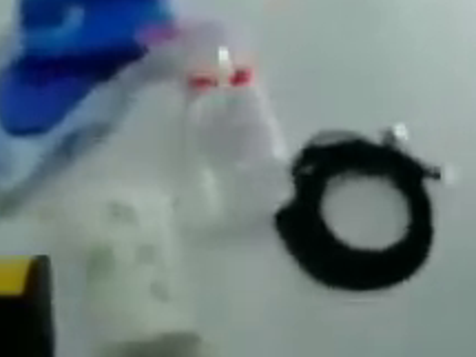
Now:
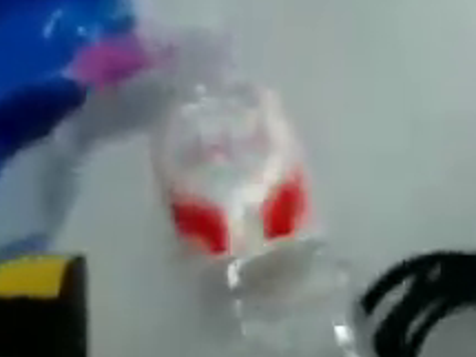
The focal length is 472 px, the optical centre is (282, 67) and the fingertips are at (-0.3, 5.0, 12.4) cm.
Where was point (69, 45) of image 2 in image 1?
[136, 25]
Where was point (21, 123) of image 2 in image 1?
[103, 65]
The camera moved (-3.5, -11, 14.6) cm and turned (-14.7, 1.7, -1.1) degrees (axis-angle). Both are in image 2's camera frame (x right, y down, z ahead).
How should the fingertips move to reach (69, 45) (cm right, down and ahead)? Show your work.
Same point in image 1: (136, 25)
Lens distortion: large, but it mostly cancels out here
Corrected for the turn = (136, 25) rotated by (14.7, -1.7, 1.1) degrees = (113, -107)
Parallax in y = -107 − 45 = -152 px
Pixels from centre = -107 − 67 = -174 px
Depth = (focal length × move down − pixels from centre × move ahead) / parallax = (472 × (-11) − (-174) × 14.6) / (-152) = (-5192 − (-2540.4)) / (-152) = -2651.6 / (-152) = 17.4 cm
Right of the camera ≈ -8.5 cm
Down from the camera ≈ -0.9 cm
From the fingertips = (right, down, depth) − fingertips = (-8.5, -0.9, 17.4) − (-0.3, 5.0, 12.4) = (-8.2, -5.9, 5.0) cm
Between the fingers? no
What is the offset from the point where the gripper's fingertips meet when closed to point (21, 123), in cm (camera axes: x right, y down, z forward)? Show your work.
Same point in image 1: (103, 65)
Lens distortion: large, but it mostly cancels out here
Corrected for the turn = (103, 65) rotated by (14.7, -1.7, 1.1) degrees = (81, -64)
Parallax in y = -64 − 123 = -187 px
Pixels from centre = -64 − 67 = -131 px
Depth = (focal length × move down − pixels from centre × move ahead) / parallax = (472 × (-11) − (-131) × 14.6) / (-187) = (-5192 − (-1912.6)) / (-187) = -3279.4 / (-187) = 17.5 cm
Right of the camera ≈ -11.0 cm
Down from the camera ≈ 2.3 cm
From the fingertips = (right, down, depth) − fingertips = (-11.0, 2.3, 17.5) − (-0.3, 5.0, 12.4) = (-10.7, -2.7, 5.1) cm
Between the fingers? no
